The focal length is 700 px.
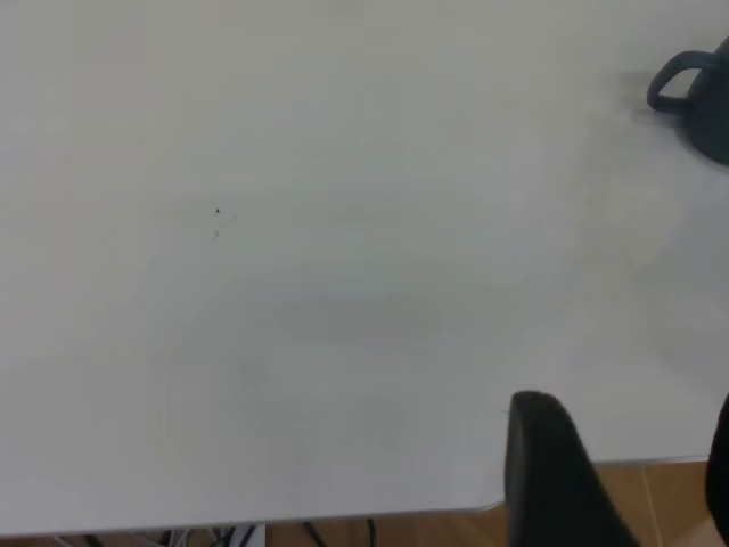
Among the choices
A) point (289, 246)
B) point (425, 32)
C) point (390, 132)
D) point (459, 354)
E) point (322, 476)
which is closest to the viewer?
point (322, 476)

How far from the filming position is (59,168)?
22.49 inches

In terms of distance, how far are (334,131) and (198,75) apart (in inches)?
5.25

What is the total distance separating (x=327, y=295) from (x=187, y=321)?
10.4cm

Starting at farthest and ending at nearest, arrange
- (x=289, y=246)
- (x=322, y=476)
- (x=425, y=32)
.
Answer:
(x=425, y=32), (x=289, y=246), (x=322, y=476)

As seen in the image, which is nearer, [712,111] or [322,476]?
[322,476]

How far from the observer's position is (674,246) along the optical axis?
0.53m

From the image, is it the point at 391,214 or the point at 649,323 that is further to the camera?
the point at 391,214

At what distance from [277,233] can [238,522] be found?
0.700ft

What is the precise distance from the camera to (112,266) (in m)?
0.53

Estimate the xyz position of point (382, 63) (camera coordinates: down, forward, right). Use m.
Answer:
(-0.191, 0.612, 0.009)

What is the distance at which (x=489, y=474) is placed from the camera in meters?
0.46

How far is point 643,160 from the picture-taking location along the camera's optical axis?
1.851 ft

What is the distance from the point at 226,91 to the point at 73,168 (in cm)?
14.0

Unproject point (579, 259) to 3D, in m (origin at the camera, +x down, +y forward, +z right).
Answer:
(-0.017, 0.528, 0.156)

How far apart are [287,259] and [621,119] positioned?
29.9 centimetres

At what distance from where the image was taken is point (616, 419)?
0.48 meters

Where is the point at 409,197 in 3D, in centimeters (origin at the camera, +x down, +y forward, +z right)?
(-6.7, 55.4, 3.0)

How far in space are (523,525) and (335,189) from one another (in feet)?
1.61

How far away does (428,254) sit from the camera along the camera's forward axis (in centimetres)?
53.2

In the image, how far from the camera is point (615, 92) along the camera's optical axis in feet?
1.95

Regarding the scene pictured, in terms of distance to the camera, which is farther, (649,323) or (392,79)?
(392,79)

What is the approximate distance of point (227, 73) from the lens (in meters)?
0.61
